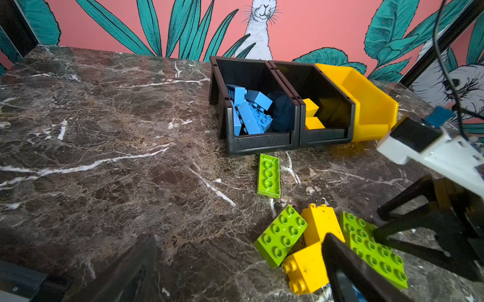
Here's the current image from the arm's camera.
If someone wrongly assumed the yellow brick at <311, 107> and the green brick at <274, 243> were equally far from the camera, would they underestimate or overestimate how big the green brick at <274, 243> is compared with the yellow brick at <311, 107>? overestimate
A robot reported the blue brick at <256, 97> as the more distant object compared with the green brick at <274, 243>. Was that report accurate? yes
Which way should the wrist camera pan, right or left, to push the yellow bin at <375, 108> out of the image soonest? left
